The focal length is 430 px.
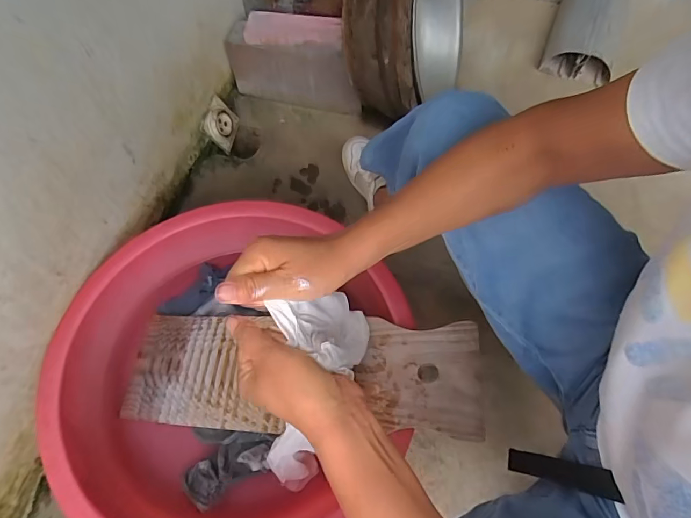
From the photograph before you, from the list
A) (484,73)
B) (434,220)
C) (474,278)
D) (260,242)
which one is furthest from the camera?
(484,73)

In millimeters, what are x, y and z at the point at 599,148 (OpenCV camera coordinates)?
(193, -84, 323)

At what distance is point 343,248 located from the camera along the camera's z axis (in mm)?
351

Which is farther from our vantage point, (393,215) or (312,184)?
(312,184)

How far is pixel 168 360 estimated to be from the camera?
2.405 feet

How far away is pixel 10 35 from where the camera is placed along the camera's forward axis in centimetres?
47.7

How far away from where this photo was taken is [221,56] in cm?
97.0

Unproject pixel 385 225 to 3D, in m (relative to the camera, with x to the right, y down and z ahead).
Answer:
(0.034, -0.028, 0.360)

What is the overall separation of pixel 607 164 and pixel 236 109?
911 millimetres

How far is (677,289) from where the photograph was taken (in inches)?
10.22

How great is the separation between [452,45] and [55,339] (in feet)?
3.42

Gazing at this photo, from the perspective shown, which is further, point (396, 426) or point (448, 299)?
point (448, 299)

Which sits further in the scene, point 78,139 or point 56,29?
point 78,139

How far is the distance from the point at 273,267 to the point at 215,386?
1.406 feet

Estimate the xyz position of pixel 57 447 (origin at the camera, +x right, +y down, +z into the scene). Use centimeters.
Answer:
(-38.9, 25.5, 57.5)

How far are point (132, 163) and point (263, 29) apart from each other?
0.42 meters

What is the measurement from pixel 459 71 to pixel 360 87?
0.35 m

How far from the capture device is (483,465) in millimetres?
697

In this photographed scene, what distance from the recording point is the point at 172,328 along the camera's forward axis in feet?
2.50

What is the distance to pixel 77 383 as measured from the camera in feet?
2.16

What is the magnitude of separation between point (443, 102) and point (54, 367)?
25.56 inches

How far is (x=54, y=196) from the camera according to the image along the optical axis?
0.59 m

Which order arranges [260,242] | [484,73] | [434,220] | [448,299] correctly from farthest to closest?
[484,73]
[448,299]
[434,220]
[260,242]
